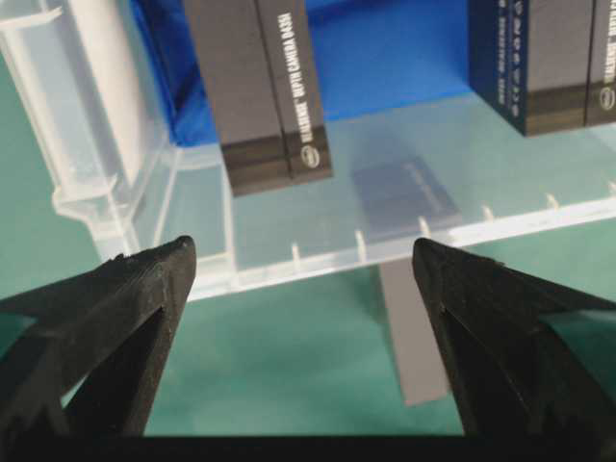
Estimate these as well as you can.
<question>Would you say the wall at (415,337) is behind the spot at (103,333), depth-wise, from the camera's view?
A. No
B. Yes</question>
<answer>B</answer>
